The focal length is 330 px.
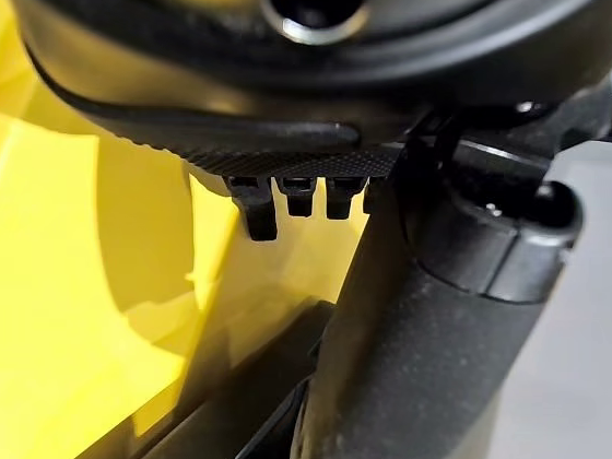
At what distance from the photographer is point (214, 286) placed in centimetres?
17.1

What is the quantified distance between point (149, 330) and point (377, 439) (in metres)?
0.11

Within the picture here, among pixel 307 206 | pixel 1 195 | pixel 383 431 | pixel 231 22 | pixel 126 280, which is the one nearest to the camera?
pixel 231 22

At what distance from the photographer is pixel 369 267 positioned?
63 mm

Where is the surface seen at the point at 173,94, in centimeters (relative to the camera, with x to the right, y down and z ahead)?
(-2.0, -2.1, 5.3)

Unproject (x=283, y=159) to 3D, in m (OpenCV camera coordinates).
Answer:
(-0.005, -0.016, 0.076)

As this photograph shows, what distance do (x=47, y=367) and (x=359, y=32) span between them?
0.13 metres

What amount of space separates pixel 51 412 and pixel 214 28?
0.445ft

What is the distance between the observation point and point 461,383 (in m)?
0.06

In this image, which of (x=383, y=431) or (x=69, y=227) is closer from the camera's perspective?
(x=383, y=431)

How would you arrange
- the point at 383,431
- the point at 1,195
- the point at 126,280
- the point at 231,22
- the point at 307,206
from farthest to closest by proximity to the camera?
the point at 307,206, the point at 126,280, the point at 1,195, the point at 383,431, the point at 231,22

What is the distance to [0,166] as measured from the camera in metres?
0.09

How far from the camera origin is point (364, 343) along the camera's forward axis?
0.06 metres

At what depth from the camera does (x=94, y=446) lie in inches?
5.29

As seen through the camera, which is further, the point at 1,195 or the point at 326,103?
the point at 1,195

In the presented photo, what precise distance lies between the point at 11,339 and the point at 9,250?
27 mm

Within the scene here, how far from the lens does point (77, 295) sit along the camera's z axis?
0.11 meters

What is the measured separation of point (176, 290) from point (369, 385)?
0.11 metres

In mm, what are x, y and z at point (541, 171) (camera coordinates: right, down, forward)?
(37, -9, 49)

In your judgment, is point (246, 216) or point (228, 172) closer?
point (228, 172)

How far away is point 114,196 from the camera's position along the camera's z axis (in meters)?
0.12

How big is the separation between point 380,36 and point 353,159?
1.22 inches

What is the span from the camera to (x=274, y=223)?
17.6cm
